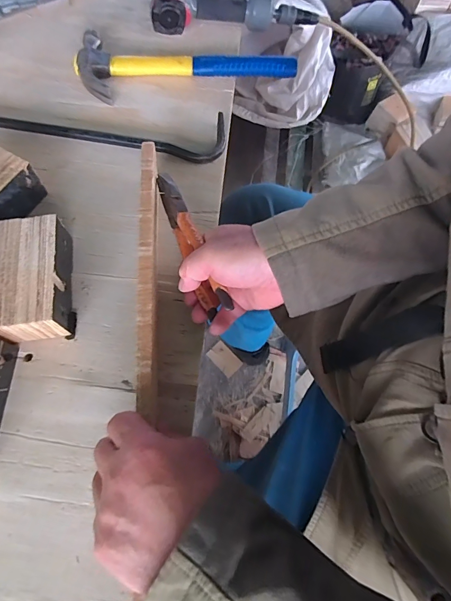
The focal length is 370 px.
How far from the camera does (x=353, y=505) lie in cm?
39.1

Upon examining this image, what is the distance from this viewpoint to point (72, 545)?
355 millimetres

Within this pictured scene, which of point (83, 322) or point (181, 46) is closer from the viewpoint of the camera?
point (83, 322)

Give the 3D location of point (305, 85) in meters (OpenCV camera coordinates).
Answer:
(0.218, -0.596, 0.954)

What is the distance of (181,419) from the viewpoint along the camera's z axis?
1.253ft

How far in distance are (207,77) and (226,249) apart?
36.5 centimetres

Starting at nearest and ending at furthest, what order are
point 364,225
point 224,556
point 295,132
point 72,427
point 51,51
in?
1. point 224,556
2. point 364,225
3. point 72,427
4. point 51,51
5. point 295,132

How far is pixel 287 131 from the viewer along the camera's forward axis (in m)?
1.151

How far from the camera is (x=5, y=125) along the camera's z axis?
1.553 ft

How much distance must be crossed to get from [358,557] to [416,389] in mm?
194

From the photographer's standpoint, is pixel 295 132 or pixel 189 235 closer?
pixel 189 235

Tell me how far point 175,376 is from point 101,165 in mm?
297

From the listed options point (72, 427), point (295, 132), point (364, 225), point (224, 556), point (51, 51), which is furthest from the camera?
point (295, 132)

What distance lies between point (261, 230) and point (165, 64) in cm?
37.3

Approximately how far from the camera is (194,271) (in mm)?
343

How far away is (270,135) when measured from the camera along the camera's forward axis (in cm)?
114.6

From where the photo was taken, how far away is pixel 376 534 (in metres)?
0.383

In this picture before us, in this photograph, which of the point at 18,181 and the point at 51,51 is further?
the point at 51,51

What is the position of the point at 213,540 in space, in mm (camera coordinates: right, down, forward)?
(-9, 153, 256)

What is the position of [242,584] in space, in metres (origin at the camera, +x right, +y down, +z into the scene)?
(0.010, 0.172, 0.246)

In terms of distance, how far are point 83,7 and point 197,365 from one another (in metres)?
0.628

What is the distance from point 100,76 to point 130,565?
57.7 cm

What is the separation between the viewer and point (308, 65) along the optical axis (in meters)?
0.919
